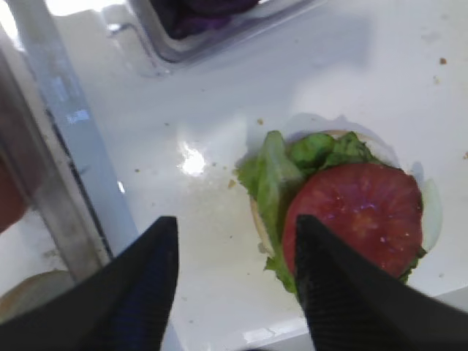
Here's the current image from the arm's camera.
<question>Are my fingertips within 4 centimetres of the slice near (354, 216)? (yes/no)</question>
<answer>no</answer>
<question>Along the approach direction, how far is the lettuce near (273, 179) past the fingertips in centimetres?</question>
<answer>around 5.2 centimetres</answer>
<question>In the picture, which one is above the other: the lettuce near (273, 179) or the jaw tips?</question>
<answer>the lettuce near (273, 179)</answer>
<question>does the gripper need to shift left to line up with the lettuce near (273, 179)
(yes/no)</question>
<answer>no</answer>
